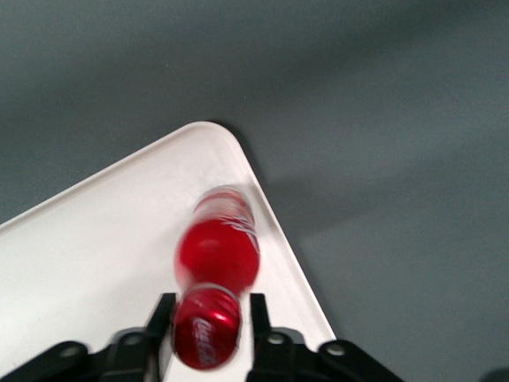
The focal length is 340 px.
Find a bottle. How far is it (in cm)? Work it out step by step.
Pixel: (217, 254)
Endpoints: (176, 276), (255, 279)
Apparent span = sqrt((255 - 176)^2 + (279 - 276)^2) = 79 px
True span ≈ 4.2 cm
Distance = focal length * true span / apparent span = 340 * 4.2 / 79 = 18.1 cm
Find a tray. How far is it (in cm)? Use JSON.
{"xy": [77, 269], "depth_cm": 31.4}
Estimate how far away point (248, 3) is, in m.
0.27
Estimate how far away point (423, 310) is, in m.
0.31
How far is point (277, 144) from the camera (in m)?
0.29
